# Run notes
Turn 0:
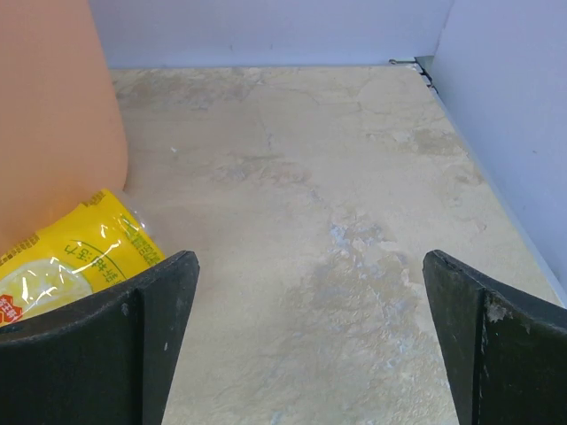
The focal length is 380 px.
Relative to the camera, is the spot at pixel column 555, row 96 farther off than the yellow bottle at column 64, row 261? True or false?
True
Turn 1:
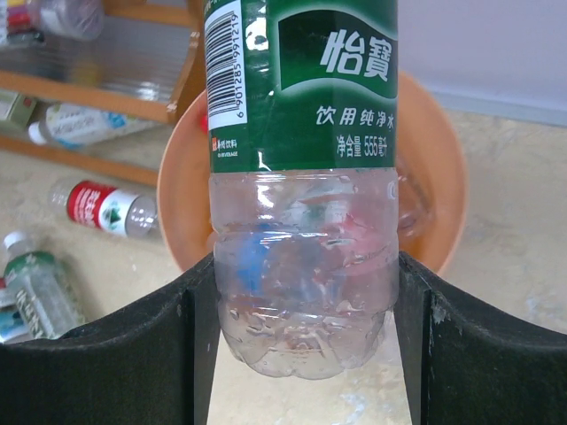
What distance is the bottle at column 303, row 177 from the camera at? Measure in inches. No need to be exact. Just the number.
4
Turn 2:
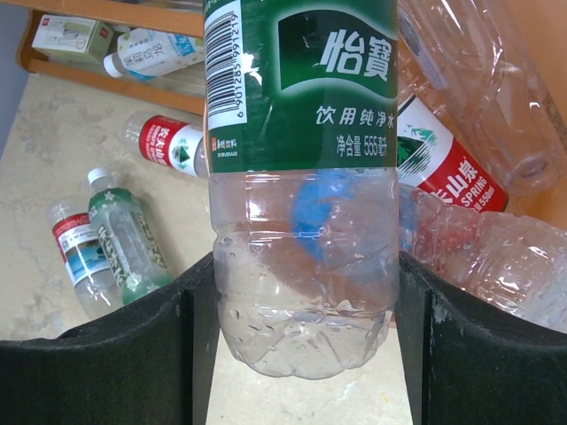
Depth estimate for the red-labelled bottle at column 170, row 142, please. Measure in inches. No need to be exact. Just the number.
19
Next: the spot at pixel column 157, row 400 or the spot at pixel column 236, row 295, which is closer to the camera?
spot at pixel column 157, row 400
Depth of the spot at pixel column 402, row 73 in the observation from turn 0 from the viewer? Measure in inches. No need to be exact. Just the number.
18
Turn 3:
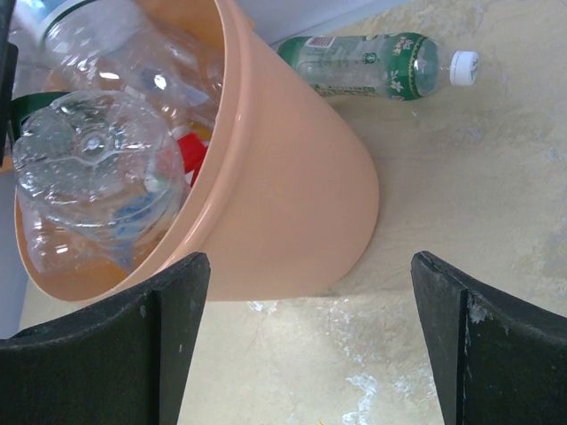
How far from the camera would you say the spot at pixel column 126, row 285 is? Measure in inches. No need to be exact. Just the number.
8
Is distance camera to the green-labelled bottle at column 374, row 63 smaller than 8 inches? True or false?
False
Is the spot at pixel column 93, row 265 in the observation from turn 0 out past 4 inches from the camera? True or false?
True
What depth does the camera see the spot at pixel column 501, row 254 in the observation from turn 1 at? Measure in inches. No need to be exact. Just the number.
19
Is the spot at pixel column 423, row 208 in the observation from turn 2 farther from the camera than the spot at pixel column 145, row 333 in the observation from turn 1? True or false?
True
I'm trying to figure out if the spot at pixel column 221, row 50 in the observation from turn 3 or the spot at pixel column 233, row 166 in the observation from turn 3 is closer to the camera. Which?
spot at pixel column 233, row 166 in the observation from turn 3
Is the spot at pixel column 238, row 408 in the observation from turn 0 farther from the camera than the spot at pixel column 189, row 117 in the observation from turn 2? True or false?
False
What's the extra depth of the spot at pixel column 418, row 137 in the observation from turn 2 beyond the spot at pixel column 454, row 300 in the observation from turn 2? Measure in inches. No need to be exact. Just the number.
6
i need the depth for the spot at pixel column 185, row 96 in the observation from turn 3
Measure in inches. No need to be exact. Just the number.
12
